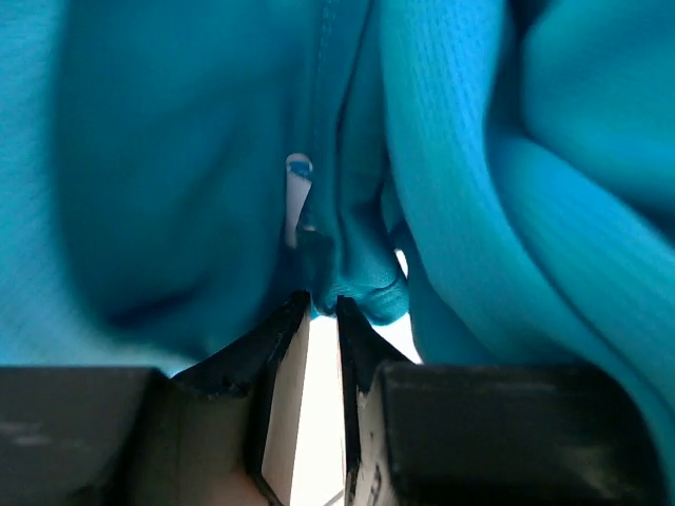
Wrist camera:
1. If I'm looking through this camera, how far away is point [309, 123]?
118 mm
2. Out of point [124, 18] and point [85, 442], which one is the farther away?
point [124, 18]
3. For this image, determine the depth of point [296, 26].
103 mm
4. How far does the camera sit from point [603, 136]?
65 mm
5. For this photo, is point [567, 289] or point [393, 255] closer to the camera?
point [567, 289]
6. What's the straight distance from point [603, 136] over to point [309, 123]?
76 mm
